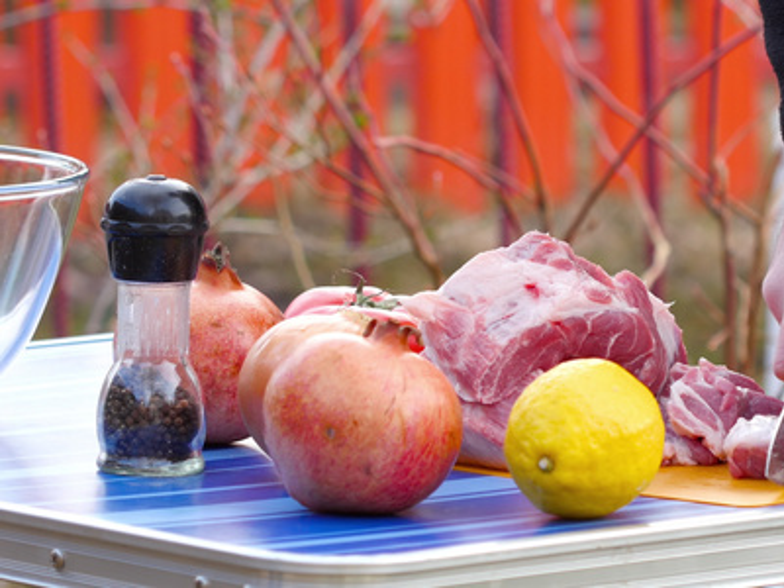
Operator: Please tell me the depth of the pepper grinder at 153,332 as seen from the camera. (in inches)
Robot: 43.9 in.
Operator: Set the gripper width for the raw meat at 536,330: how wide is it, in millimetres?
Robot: 124 mm.
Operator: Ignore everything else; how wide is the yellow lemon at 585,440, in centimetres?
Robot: 7.0 cm.
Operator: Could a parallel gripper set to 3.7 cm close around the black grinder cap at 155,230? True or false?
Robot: False.
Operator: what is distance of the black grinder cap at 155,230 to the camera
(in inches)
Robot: 42.7 in.
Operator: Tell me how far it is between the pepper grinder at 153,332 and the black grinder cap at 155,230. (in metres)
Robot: 0.058 m.
